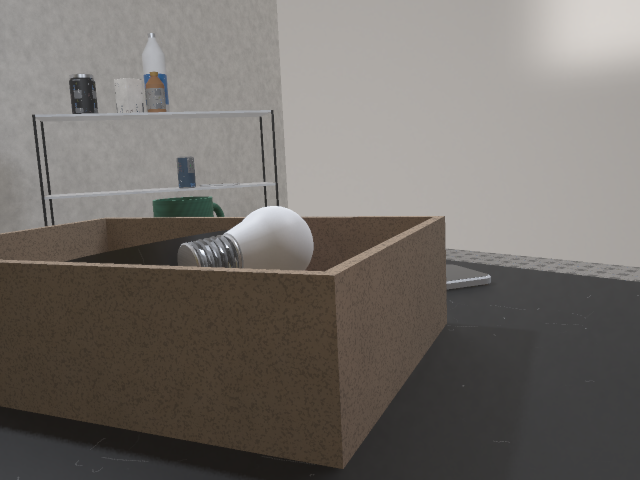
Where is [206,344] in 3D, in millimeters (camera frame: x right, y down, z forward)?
(-46, 43, 235)

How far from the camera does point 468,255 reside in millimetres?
5403

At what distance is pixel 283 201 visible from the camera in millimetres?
5590

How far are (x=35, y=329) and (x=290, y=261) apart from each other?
0.130 m

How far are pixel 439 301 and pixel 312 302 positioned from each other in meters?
0.182

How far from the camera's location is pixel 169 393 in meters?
0.247

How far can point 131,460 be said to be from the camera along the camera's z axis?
0.232 m

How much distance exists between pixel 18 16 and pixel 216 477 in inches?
136.57

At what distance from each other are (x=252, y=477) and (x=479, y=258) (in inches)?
205.58

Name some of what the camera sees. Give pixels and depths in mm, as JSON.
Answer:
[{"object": "bulb", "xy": [255, 243], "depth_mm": 309}]

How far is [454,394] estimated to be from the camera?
28.1cm

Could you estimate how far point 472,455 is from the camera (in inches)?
8.80

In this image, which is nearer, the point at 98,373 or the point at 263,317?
the point at 263,317

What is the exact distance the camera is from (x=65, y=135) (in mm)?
3321

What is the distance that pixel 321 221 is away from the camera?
41.9cm

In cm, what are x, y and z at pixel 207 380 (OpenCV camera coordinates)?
(-4.7, 5.8, 23.8)

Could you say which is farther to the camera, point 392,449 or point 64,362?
point 64,362

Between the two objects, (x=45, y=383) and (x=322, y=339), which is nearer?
(x=322, y=339)
